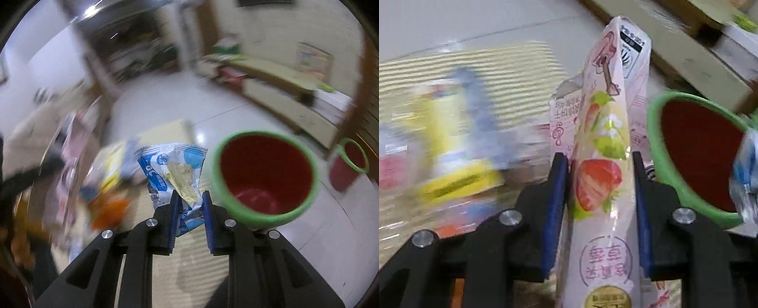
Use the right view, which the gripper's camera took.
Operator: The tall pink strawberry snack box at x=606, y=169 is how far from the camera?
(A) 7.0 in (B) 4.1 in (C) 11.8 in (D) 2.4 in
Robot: (B)
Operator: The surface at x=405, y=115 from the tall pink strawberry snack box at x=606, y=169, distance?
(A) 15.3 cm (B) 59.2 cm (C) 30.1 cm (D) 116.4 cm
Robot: (C)
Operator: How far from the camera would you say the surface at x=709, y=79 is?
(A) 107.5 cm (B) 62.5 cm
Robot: (A)
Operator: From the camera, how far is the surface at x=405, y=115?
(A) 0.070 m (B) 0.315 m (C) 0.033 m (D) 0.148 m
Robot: (B)
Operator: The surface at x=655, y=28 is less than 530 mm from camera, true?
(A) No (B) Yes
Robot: (A)
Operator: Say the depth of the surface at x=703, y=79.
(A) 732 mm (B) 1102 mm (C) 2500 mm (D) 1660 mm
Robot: (B)
